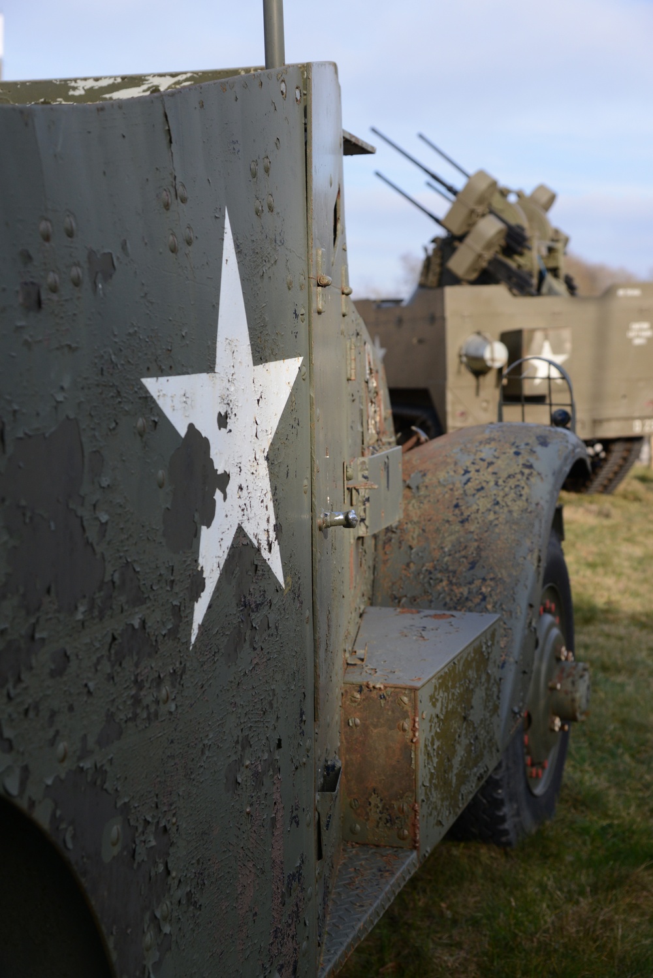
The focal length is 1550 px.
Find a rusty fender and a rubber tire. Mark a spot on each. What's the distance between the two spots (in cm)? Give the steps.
Rusty fender: at (480, 535), depth ~ 368.0 cm
Rubber tire: at (507, 779), depth ~ 386.5 cm
Gap across the image ~ 62.0 cm
Depth gap = 386.5 - 368.0 = 18.5 cm
Straight-line distance = sqrt(gap across the image**2 + depth gap**2) = sqrt(62.0**2 + 18.5**2) = 64.7 cm
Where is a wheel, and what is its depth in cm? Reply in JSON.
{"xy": [538, 730], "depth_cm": 396.7}
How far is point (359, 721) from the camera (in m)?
3.051
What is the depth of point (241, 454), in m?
2.528
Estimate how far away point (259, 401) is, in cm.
258.9
